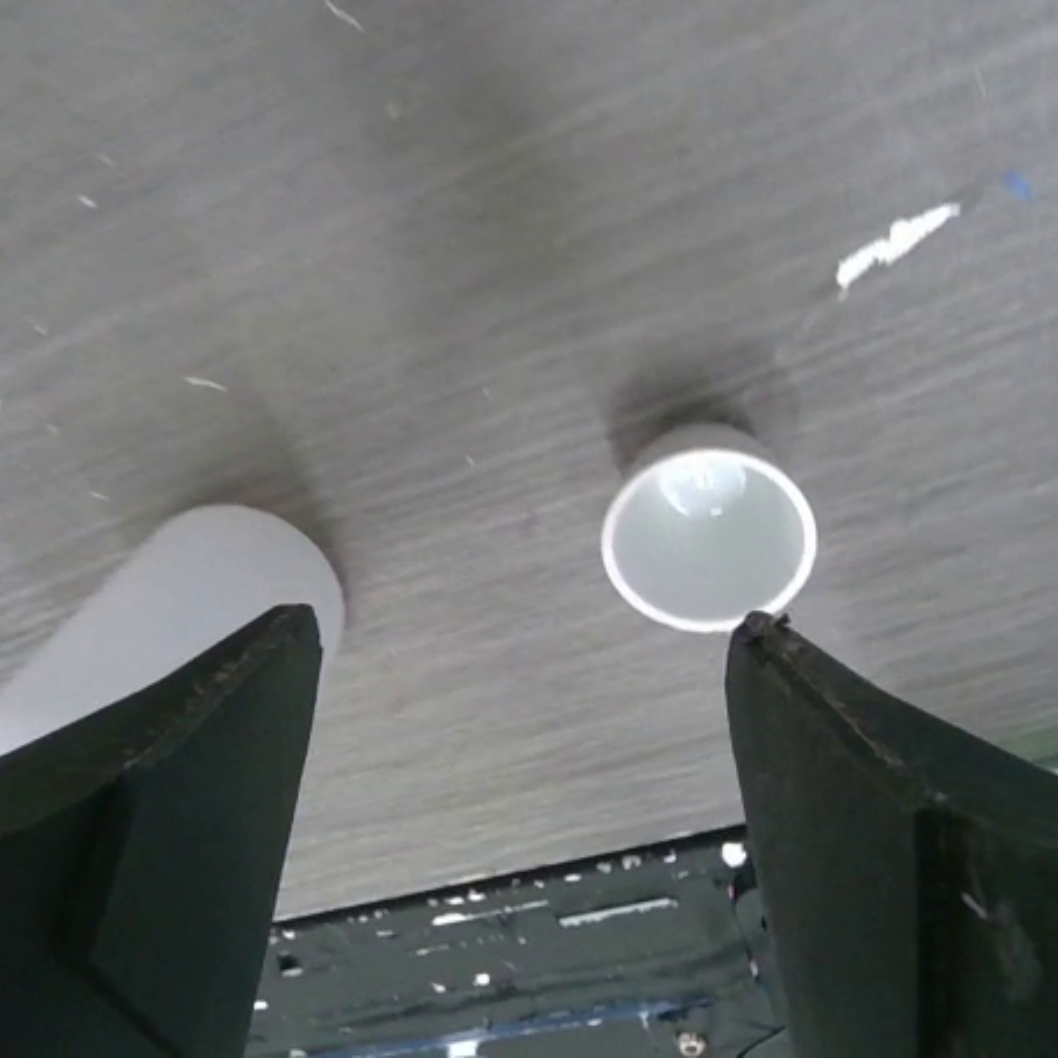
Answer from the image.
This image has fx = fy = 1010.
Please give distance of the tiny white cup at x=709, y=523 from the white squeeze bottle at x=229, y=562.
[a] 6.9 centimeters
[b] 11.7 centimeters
[b]
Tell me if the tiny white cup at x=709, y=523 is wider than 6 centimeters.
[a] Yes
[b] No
[b]
